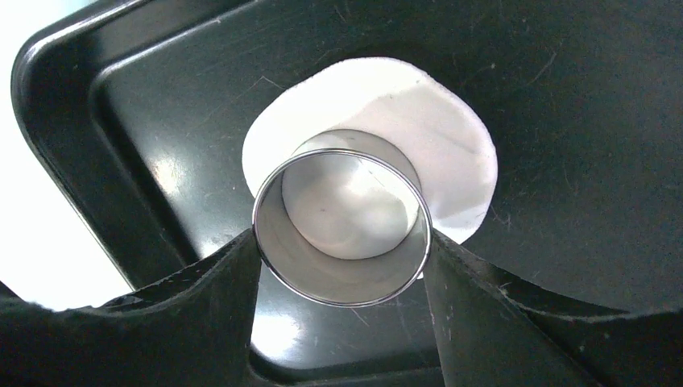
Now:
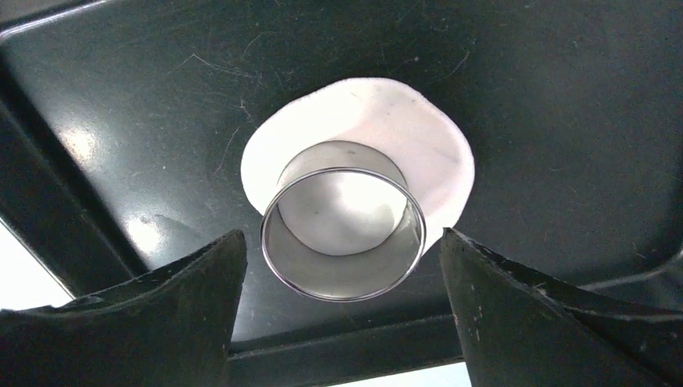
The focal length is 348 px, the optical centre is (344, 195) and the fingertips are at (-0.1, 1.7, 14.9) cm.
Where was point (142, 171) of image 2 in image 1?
[213, 192]
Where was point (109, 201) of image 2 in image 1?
[185, 221]
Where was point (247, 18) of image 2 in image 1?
[314, 37]
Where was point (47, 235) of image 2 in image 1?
[132, 250]
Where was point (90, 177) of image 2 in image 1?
[169, 198]
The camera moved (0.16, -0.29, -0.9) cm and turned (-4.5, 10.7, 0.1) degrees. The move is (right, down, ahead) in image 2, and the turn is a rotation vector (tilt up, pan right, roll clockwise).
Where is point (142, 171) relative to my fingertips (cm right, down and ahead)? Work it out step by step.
Match in image 1: (213, 192)
Lens distortion: small, but the point shifts too little to triangulate reliably
Estimated depth ≈ 16.7 cm
Right of the camera = (x - centre x) × depth / focal length = (142 - 344) × 16.7 / 348 = -9.7 cm
Down from the camera = (y - centre y) × depth / focal length = (171 - 195) × 16.7 / 348 = -1.2 cm
Offset = (right, down, depth) - fingertips = (-9.7, -1.2, 16.7) - (-0.1, 1.7, 14.9) = (-9.6, -2.9, 1.8) cm
Between the fingers? no
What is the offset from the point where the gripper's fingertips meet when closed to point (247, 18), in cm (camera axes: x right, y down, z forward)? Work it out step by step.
Match in image 1: (314, 37)
Lens distortion: small
With the camera's turn undone = (314, 37) rotated by (4.5, -10.7, -0.1) degrees = (244, -4)
Parallax in y = -4 - 18 = -22 px
Pixels from centre = -4 - 195 = -199 px
Depth = (focal length × move down - pixels from centre × move ahead) / parallax = (348 × (-0.29) - (-199) × (-0.9)) / (-22) = (-100.92 - 179.1) / (-22) = -280.02 / (-22) = 12.7 cm
Right of the camera = (x - centre x) × depth / focal length = (247 - 344) × 12.7 / 348 = -3.5 cm
Down from the camera = (y - centre y) × depth / focal length = (18 - 195) × 12.7 / 348 = -6.5 cm
Offset = (right, down, depth) - fingertips = (-3.5, -6.5, 12.7) - (-0.1, 1.7, 14.9) = (-3.4, -8.2, -2.2) cm
Between the fingers? no
